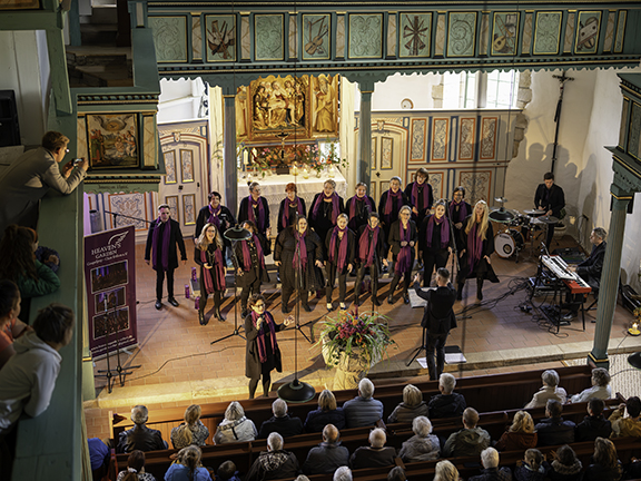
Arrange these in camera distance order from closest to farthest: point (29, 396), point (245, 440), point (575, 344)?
1. point (29, 396)
2. point (245, 440)
3. point (575, 344)

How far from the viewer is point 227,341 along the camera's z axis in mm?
11377

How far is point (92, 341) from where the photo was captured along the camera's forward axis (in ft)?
33.7

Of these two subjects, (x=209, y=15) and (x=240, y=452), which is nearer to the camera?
(x=240, y=452)

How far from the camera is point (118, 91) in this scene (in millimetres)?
8799

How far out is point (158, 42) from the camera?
1167 centimetres

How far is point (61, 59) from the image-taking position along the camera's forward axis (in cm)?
730

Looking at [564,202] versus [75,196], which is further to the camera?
[564,202]

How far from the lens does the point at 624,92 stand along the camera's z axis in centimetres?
951

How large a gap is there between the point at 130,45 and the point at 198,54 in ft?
3.30

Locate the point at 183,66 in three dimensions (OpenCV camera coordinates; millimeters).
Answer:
(-2093, -2653, 11843)

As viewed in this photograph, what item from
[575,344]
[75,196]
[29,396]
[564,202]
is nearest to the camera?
[29,396]

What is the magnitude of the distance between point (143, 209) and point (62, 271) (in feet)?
30.0

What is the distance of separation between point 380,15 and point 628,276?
6.02 m

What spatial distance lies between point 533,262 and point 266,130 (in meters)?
5.50

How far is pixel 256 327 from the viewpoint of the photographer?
9272mm

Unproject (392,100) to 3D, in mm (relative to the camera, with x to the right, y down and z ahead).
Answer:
(1595, -3103, 17194)

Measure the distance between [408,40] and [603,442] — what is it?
7.34 metres

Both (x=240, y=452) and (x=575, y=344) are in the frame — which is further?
(x=575, y=344)

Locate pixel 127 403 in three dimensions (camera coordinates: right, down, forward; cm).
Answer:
(-248, 210, 1001)

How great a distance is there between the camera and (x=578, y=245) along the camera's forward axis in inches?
594

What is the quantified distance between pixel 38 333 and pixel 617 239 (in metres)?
7.96

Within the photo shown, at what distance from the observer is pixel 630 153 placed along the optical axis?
31.1 ft
